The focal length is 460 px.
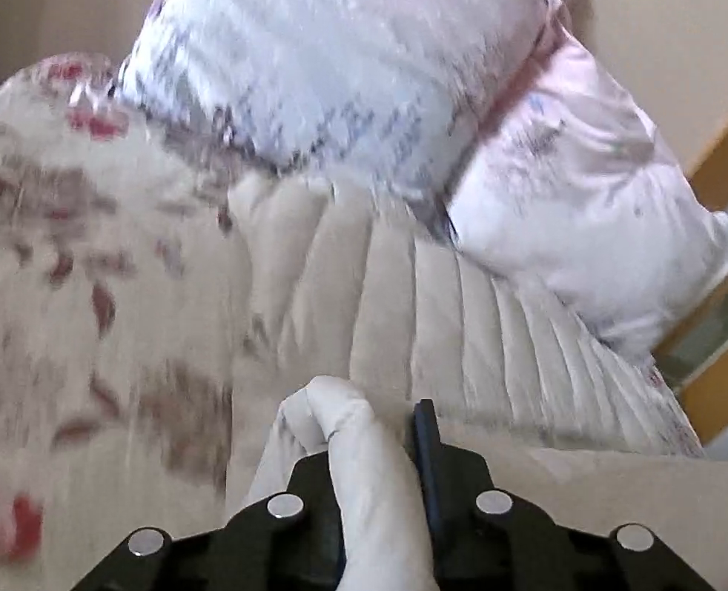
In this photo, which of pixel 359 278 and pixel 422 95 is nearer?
pixel 359 278

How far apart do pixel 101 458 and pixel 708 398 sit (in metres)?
2.051

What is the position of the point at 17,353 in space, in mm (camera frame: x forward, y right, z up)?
(173, -168, -27)

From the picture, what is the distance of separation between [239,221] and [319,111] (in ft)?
0.512

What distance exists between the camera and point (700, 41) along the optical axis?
19.82 inches

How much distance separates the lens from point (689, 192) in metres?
0.567

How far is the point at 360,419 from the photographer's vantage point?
0.101 metres

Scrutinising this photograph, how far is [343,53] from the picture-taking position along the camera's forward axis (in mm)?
401

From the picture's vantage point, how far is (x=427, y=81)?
0.431 metres

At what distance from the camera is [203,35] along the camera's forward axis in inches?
14.43

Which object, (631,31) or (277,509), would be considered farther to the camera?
(631,31)

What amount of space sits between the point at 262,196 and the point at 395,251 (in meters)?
0.112

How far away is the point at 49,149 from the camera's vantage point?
287 millimetres

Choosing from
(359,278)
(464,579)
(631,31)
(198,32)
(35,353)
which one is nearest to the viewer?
(464,579)

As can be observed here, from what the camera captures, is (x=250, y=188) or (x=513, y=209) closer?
(x=250, y=188)

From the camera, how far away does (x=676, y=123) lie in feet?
1.966

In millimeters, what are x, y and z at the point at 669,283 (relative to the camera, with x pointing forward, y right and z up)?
(590, 468, 20)

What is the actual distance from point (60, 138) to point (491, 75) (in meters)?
0.434

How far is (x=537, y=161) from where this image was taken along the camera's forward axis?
19.93 inches

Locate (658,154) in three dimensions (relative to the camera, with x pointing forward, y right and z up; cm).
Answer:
(55.0, 43.2, 21.2)

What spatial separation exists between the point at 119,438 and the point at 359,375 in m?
0.135

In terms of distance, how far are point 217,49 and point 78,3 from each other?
0.891 ft

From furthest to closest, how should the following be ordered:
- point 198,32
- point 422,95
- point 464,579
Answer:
1. point 422,95
2. point 198,32
3. point 464,579
